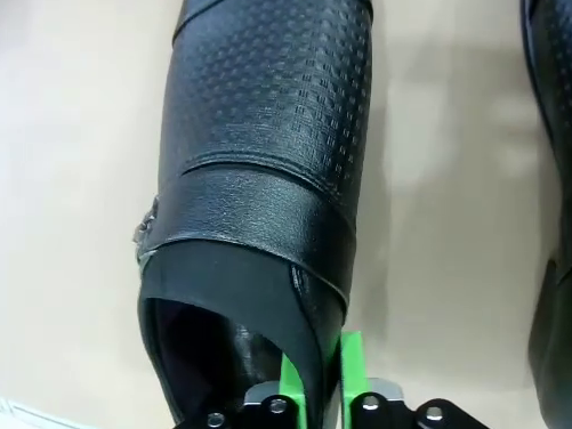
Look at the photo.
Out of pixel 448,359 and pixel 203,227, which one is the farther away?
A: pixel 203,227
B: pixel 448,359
B: pixel 448,359
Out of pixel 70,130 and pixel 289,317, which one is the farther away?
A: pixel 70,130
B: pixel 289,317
A: pixel 70,130
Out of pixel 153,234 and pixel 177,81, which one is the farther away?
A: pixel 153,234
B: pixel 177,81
B: pixel 177,81
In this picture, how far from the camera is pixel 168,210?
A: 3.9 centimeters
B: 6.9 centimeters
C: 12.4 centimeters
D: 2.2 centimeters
C: 12.4 centimeters
